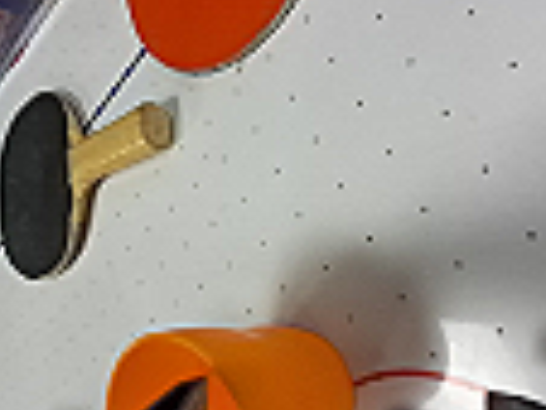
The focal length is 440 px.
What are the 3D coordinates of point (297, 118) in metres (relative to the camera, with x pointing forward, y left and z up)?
(0.205, -0.011, 0.041)

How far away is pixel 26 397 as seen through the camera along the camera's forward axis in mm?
383

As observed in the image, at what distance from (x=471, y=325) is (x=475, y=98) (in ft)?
0.267

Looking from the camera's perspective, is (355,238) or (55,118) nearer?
(355,238)

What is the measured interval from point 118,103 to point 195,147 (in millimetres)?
88

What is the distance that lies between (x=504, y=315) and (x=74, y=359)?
11.97 inches

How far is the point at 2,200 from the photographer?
0.404m

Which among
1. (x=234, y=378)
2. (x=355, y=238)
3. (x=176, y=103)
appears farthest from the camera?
(x=176, y=103)

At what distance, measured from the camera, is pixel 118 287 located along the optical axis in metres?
0.296

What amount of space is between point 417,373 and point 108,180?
0.767ft

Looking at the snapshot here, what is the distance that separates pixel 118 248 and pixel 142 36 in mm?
139

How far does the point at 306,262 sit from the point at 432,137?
0.078 meters

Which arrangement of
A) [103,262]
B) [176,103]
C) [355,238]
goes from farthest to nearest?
[103,262] → [176,103] → [355,238]

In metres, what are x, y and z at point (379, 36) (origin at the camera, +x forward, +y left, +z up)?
(0.179, -0.044, 0.070)

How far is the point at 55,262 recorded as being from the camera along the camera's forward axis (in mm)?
328

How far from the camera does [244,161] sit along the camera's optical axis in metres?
0.225

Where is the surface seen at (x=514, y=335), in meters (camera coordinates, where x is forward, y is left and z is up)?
(0.146, -0.082, -0.044)

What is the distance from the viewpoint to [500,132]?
15.0 cm

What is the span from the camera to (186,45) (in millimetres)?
245

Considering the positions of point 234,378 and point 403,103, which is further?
point 403,103

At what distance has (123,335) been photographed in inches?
11.46

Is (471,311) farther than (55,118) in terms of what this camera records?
No

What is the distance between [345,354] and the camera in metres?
0.187
